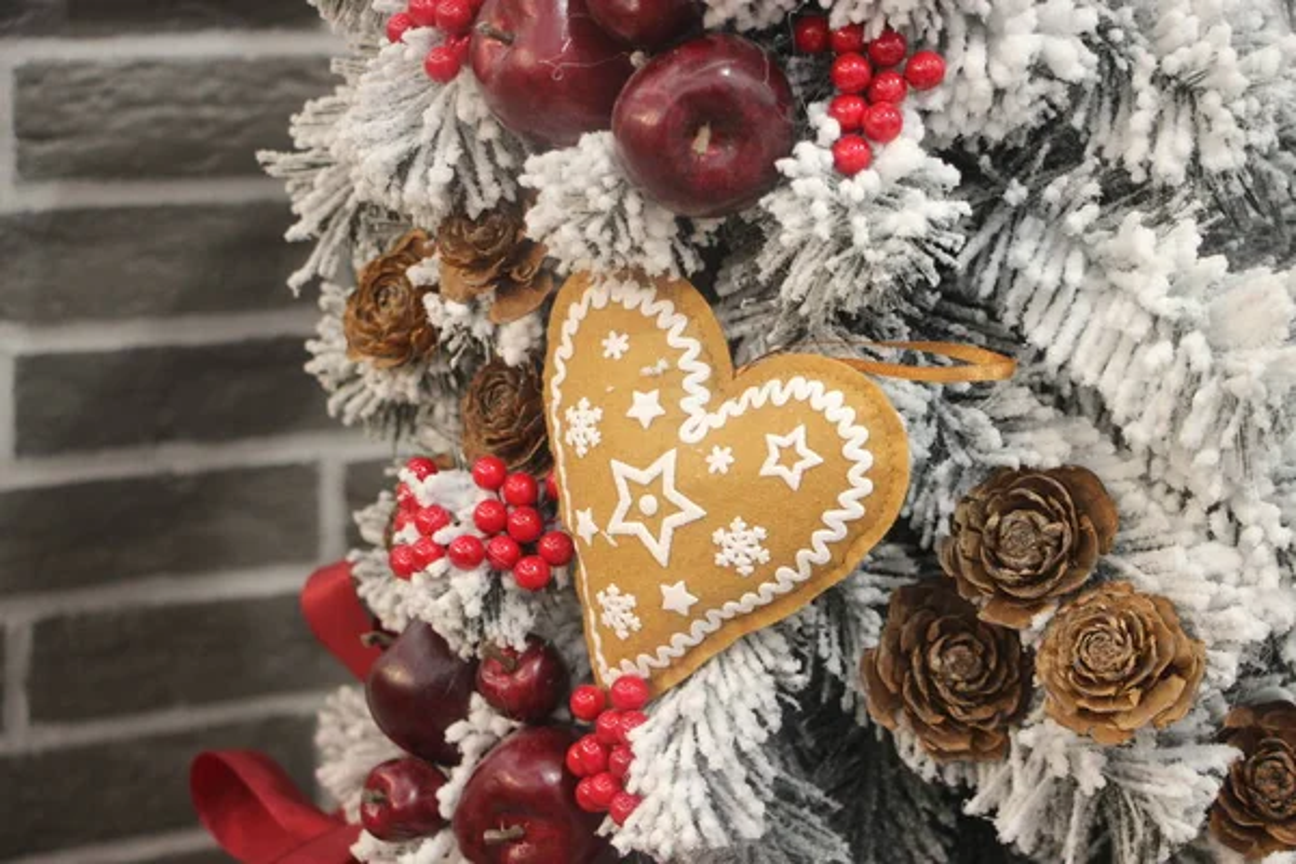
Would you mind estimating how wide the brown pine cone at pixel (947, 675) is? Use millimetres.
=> About 62 mm
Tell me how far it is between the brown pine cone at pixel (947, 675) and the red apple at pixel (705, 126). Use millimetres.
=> About 188 mm
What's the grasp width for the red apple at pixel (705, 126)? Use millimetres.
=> About 53 mm
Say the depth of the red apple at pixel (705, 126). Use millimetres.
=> About 560 mm
